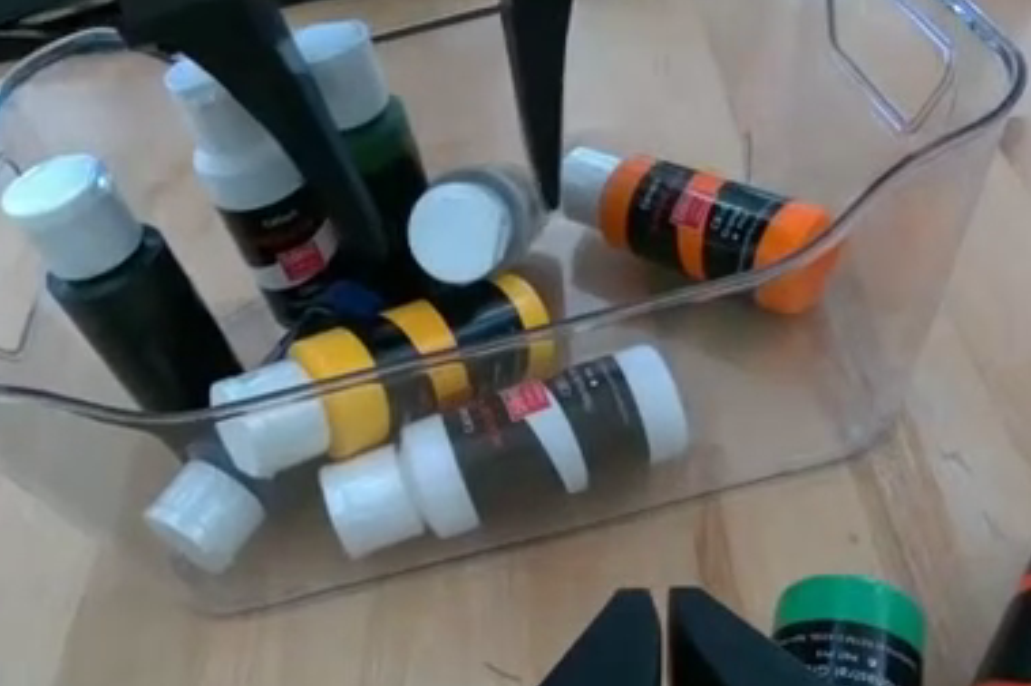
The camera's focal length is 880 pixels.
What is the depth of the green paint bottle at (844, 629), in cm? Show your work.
Actual size ≈ 3.3 cm
Opposite edges: (782, 599), (921, 668)
Size in pixels = √((921 - 782)² + (668 - 599)²) = 155 px
Depth = focal length × actual size / size in pixels = 880 × 3.3 / 155 = 18.7 cm
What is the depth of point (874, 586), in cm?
19.8
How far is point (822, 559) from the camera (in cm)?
24.1
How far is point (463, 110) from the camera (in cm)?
42.9
